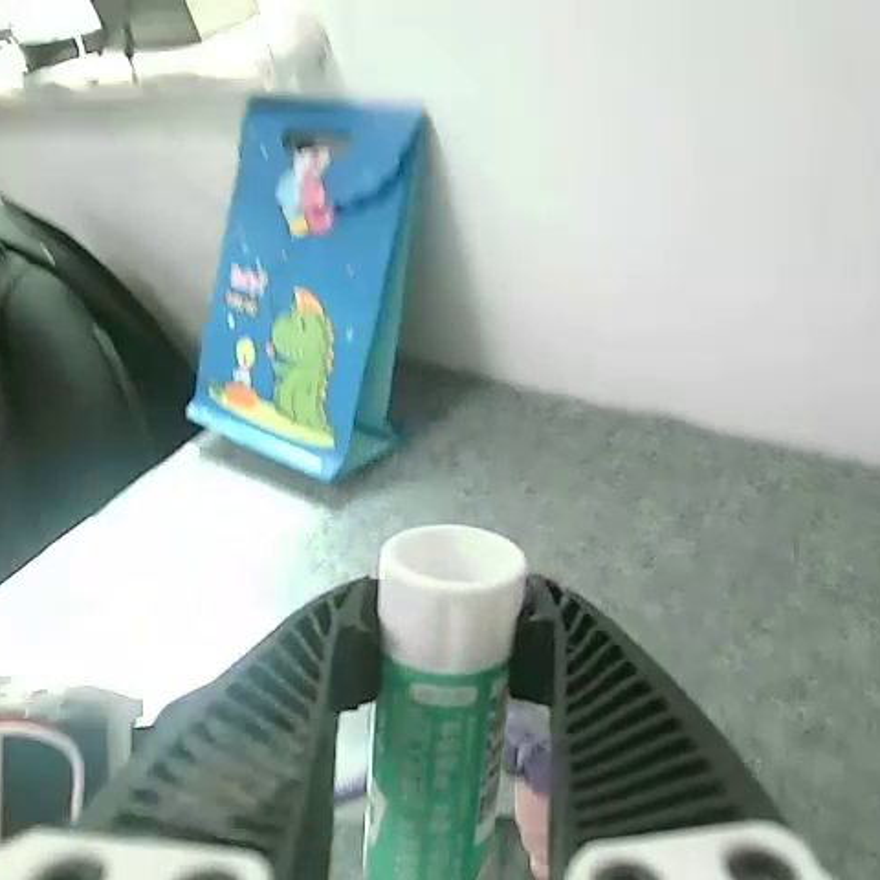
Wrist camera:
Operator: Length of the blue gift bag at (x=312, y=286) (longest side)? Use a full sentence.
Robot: The overall length of the blue gift bag at (x=312, y=286) works out to 11.0 inches.
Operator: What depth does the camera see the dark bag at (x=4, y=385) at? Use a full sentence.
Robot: The dark bag at (x=4, y=385) appears at a camera distance of 33.2 inches.
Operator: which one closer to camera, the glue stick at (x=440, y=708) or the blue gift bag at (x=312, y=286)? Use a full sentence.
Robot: Of the glue stick at (x=440, y=708) and the blue gift bag at (x=312, y=286), nearest the camera position is the glue stick.
